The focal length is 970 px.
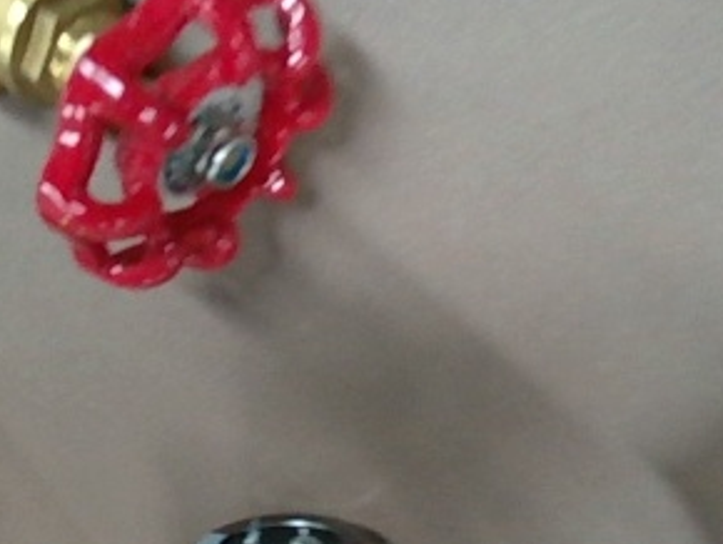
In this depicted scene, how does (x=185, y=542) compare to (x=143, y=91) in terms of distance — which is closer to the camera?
(x=143, y=91)

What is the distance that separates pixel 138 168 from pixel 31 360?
0.07m

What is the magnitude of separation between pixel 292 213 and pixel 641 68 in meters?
0.06

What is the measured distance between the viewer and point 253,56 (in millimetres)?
133

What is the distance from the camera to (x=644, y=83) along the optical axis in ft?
0.52

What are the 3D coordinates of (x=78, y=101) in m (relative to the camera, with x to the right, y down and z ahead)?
(-0.036, -0.021, 0.126)

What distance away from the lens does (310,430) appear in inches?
7.03

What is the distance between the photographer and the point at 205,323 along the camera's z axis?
0.588 feet

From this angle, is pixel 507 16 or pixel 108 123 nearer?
pixel 108 123

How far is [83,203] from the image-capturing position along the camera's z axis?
5.15 inches

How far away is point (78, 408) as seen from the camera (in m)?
0.19

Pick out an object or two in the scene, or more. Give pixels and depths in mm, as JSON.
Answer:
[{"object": "red-handled valve", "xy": [178, 123], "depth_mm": 129}]

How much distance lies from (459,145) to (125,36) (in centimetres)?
6.1

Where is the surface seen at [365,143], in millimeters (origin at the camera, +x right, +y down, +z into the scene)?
(1, -21, 168)

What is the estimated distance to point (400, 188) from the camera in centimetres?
16.8

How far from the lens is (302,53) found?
14.3cm

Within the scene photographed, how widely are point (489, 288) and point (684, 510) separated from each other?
52mm

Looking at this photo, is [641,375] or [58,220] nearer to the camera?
[58,220]
